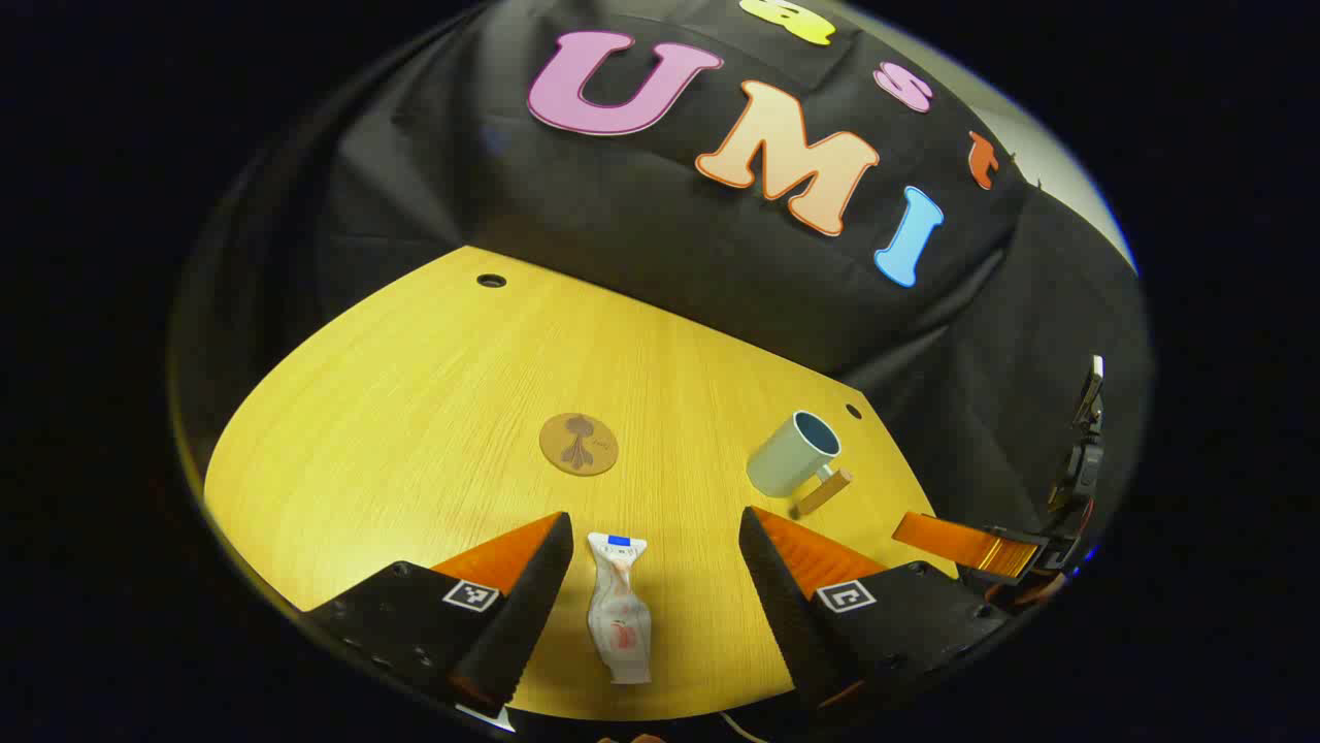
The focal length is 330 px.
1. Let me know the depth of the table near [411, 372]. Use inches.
11.0 in.
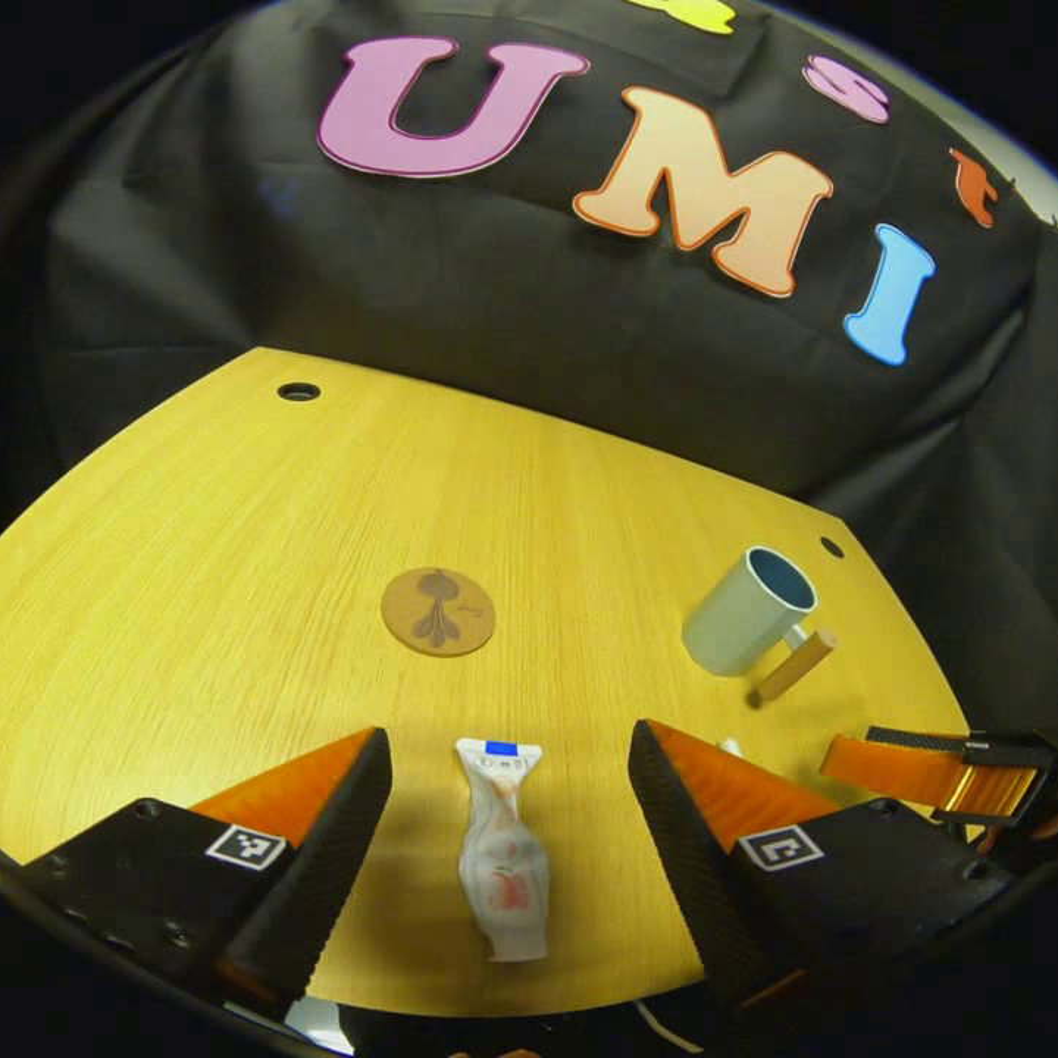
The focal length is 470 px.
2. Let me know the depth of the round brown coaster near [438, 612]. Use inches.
12.5 in.
